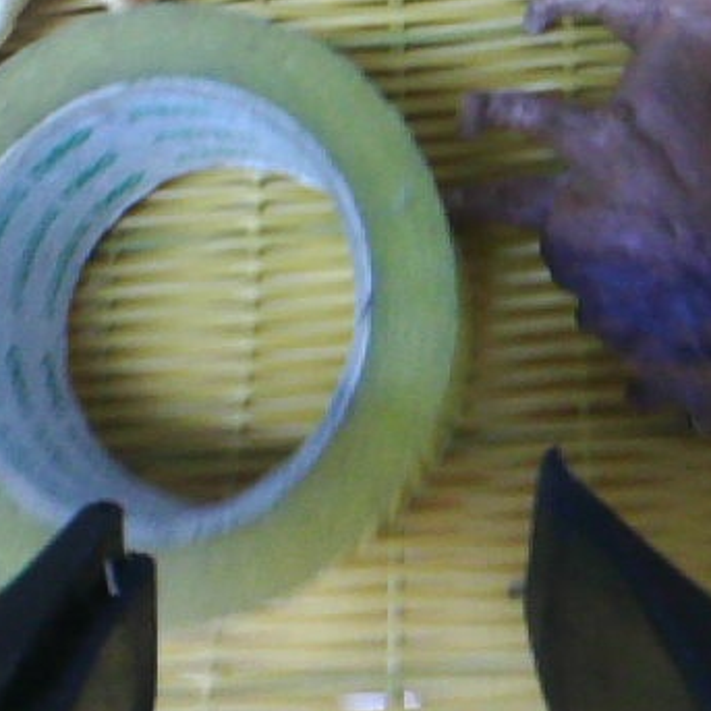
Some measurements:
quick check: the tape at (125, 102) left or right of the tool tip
left
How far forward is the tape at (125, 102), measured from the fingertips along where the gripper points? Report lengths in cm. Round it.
10
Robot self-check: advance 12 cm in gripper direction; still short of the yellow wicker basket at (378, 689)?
No.
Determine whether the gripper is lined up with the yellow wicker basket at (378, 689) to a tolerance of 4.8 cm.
No.
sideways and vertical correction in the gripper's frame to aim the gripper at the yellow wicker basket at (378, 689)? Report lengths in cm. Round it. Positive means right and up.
[1, -8]
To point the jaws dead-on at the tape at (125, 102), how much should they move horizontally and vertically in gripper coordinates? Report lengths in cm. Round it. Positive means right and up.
[-4, 4]
